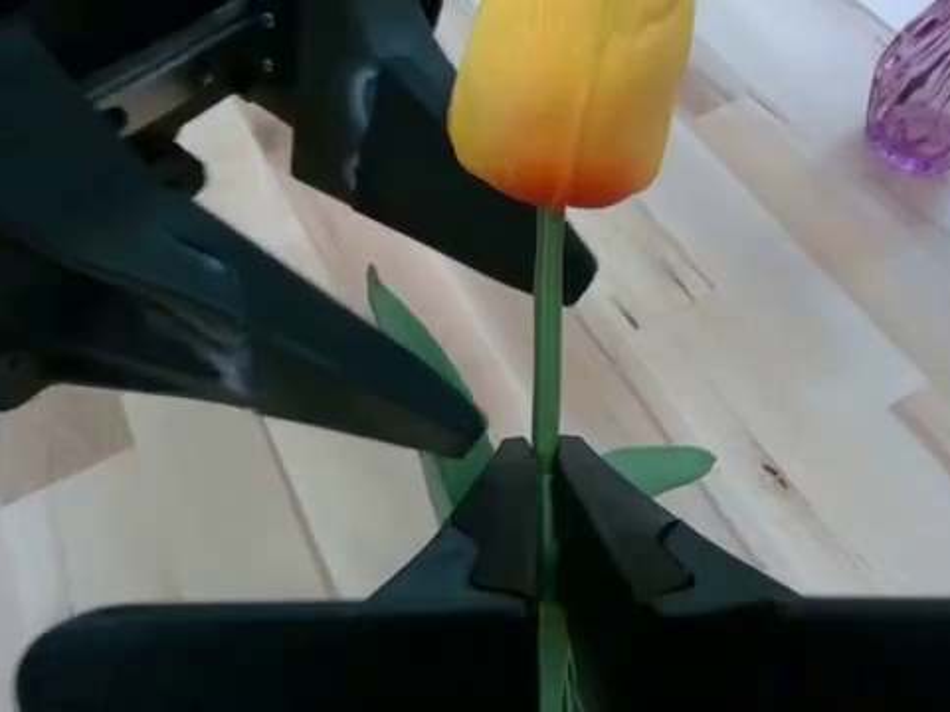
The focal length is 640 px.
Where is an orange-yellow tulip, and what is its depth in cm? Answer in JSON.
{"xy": [572, 70], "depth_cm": 8.4}
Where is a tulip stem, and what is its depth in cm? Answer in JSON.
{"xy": [549, 250], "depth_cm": 10.0}
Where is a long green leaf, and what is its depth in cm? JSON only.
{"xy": [664, 467], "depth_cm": 21.6}
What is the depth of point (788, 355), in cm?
23.9
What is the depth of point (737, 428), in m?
0.23
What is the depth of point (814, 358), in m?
0.24
